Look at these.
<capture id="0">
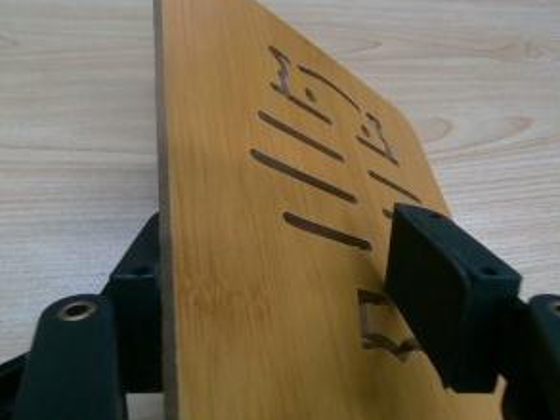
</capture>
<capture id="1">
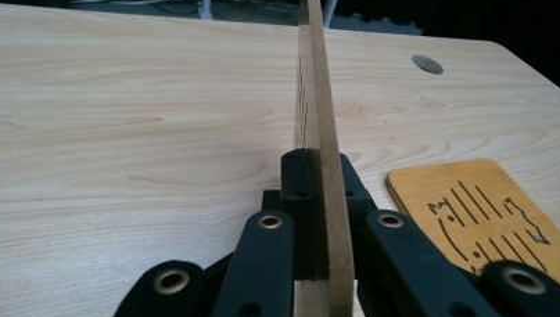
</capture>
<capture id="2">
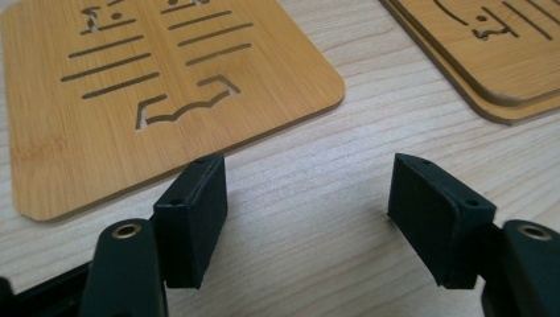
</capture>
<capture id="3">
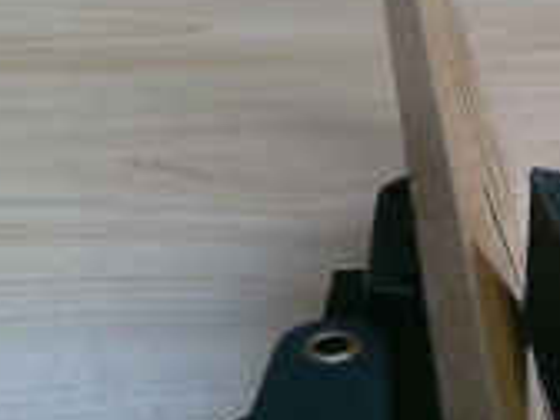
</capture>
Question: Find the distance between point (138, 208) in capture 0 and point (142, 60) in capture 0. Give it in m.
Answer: Looks like 0.085 m.

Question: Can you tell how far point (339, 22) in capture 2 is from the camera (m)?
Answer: Depth: 0.164 m.

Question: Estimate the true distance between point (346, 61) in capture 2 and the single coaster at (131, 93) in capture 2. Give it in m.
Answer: Estimated: 0.105 m.

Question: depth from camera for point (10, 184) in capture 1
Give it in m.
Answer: That's 0.185 m.

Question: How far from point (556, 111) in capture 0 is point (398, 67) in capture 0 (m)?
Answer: ~0.092 m

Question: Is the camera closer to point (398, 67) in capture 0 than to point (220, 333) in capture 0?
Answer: nope

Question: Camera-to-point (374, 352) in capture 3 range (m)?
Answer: Roughly 0.072 m from the viewpoint.

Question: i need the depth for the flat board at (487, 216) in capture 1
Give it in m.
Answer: 0.251 m or so.

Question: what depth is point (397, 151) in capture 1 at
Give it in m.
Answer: 0.291 m, roughly.

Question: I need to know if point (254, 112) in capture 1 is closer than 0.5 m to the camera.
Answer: yep

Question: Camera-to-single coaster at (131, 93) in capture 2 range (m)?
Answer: 0.128 m or so.

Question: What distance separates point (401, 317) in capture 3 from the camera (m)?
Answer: 0.079 m from the camera.

